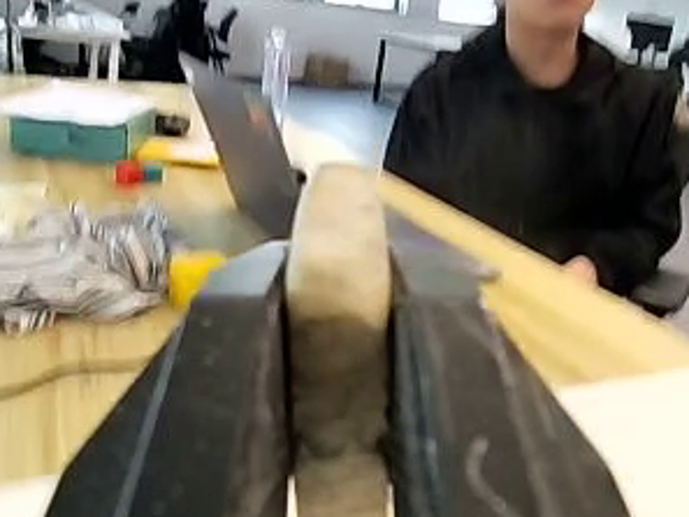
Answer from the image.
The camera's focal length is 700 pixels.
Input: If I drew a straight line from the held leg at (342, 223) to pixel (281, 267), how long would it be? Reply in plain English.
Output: It's about 0.9 centimetres.
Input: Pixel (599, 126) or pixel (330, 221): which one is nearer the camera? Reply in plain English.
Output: Pixel (330, 221), it seems.
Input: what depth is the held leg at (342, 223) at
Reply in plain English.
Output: 8.7 centimetres, roughly.
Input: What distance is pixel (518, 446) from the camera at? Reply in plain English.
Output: That's 6.3 centimetres.
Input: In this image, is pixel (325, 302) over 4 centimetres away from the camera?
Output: Yep
